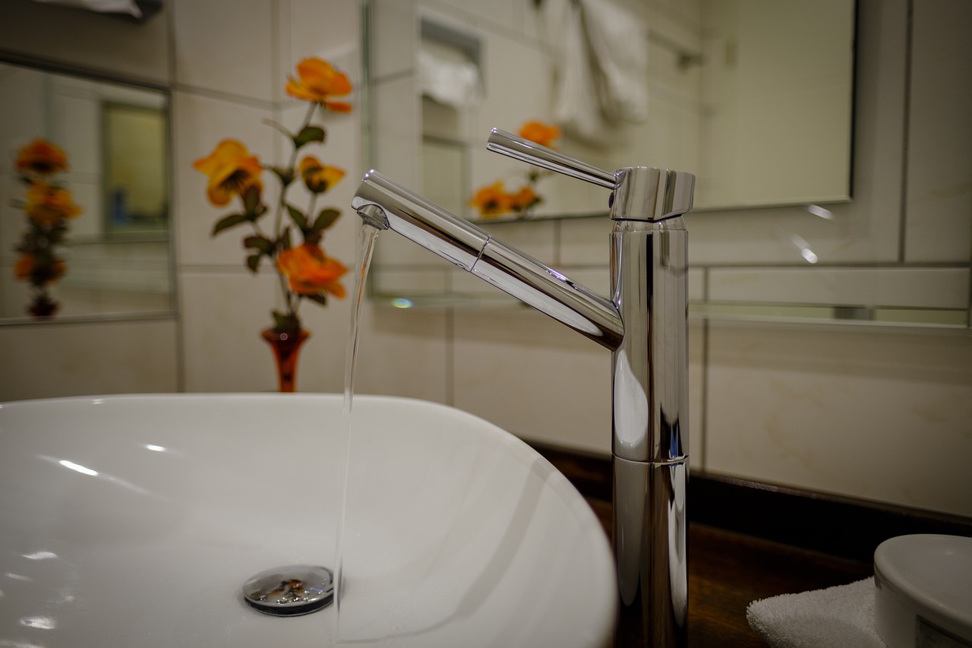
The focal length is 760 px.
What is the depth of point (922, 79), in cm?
55.3
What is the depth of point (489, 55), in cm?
81.7
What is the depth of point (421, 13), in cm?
85.7
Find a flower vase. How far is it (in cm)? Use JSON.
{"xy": [285, 354], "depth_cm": 80.1}
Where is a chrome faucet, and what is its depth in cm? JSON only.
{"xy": [631, 346], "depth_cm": 42.9}
